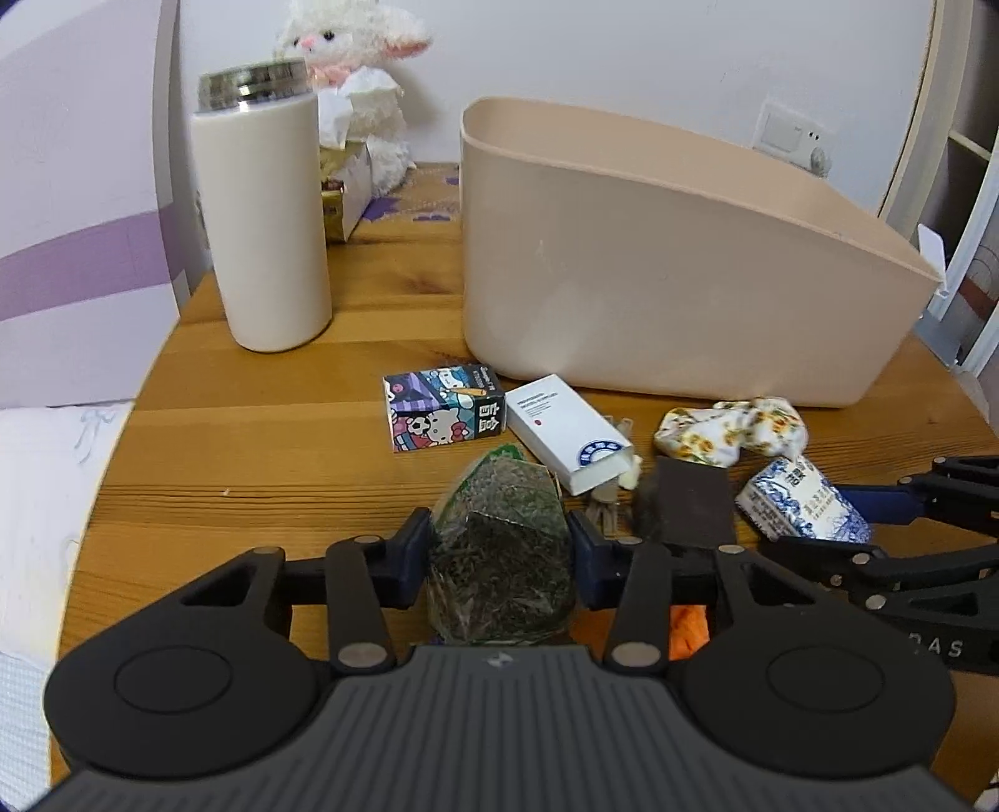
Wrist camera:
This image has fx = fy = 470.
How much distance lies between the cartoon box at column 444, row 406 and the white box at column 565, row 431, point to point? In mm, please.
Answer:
I'd say 51 millimeters.
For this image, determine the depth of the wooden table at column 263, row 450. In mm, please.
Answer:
186 millimeters, roughly.
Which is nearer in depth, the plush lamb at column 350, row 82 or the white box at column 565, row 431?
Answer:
The white box is nearer the lens.
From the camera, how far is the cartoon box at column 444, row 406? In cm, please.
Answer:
The cartoon box at column 444, row 406 sits about 19.0 centimeters away.
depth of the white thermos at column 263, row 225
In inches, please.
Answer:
Close to 7.2 inches.
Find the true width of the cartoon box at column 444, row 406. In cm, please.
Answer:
My estimate is 3.4 centimeters.
